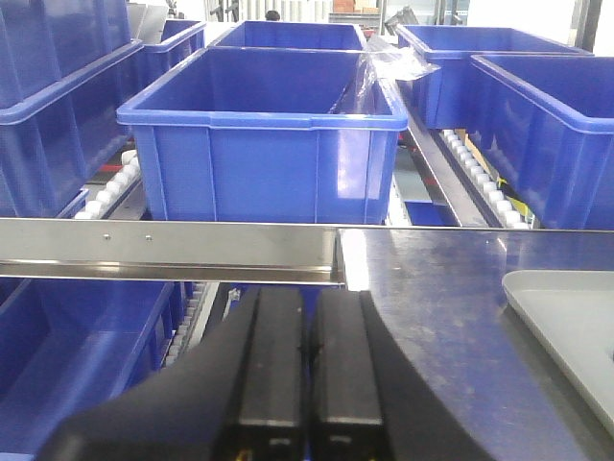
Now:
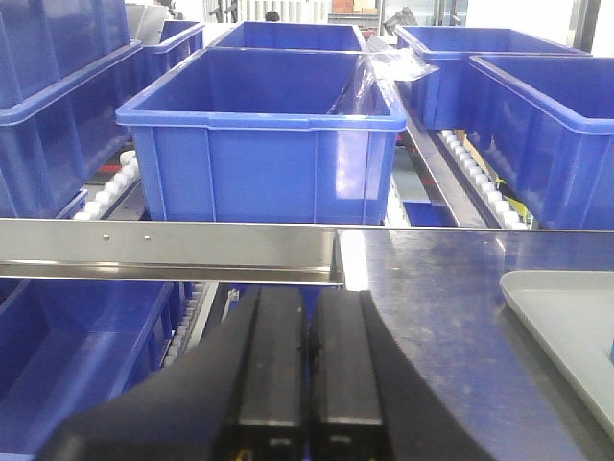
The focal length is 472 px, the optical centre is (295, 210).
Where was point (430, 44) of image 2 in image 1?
[431, 43]
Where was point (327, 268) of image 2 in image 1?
[328, 268]
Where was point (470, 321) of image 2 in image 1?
[472, 321]
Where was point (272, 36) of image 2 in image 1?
[273, 36]
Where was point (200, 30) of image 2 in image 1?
[201, 29]
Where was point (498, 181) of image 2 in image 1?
[499, 181]
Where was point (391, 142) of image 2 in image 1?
[393, 142]
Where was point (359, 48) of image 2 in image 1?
[360, 47]
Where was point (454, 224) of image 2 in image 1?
[455, 223]
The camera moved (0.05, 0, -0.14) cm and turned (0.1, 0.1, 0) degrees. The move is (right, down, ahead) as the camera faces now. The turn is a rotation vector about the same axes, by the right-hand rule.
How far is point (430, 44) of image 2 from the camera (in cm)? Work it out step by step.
In image 1: (431, 43)
Lens distortion: small
Without the rotation = (431, 43) rotated by (-0.1, -0.1, 0) degrees = (430, 44)
Shift in x = 430 - 430 = 0 px, too small to triangulate
Depth by eye ≈ 138.3 cm
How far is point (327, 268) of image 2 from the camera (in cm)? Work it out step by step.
In image 1: (328, 268)
Lens distortion: small
Without the rotation = (328, 268) rotated by (-0.1, -0.1, 0) degrees = (327, 269)
Shift in y = 269 - 268 = 1 px, too small to triangulate
Depth by eye ≈ 64.8 cm
